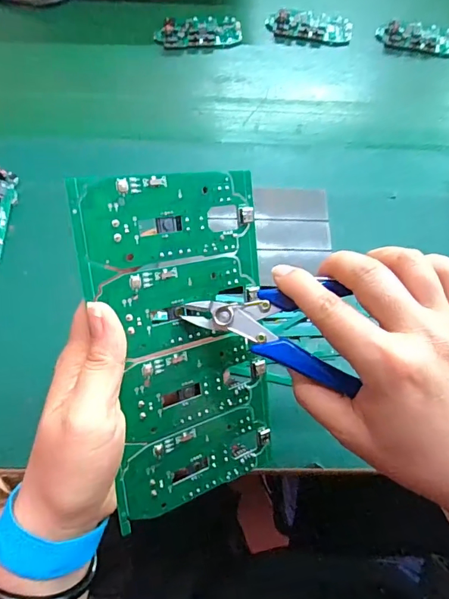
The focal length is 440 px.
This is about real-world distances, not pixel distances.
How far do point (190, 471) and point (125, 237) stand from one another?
14.3cm

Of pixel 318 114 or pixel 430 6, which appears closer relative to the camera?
pixel 318 114

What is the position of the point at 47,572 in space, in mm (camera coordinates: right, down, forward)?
(-83, 128, 206)

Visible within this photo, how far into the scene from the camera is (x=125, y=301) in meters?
0.225

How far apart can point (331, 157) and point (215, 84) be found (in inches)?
5.99

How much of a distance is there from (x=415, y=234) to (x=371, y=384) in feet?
0.827

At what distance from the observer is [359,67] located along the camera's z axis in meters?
0.495

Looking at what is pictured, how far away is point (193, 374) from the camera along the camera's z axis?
25.5cm

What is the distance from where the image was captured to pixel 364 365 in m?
0.198

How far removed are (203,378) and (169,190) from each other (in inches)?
4.33

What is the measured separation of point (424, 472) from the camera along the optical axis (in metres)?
0.199

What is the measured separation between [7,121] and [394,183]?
0.381m

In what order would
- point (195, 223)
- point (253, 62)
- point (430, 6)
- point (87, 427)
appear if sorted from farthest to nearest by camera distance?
point (430, 6) → point (253, 62) → point (195, 223) → point (87, 427)

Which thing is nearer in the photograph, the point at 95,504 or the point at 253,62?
the point at 95,504

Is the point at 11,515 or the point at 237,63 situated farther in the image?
the point at 237,63

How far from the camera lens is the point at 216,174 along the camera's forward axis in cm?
24.9

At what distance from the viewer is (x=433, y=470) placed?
0.197 metres

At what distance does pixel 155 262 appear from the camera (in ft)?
0.762

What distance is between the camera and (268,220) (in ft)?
1.279

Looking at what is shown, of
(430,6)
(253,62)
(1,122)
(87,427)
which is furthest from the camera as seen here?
(430,6)

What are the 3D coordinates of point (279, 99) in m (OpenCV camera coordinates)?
(0.058, -0.211, 0.463)

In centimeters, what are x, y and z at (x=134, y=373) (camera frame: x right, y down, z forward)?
(-4.8, 3.9, 23.3)
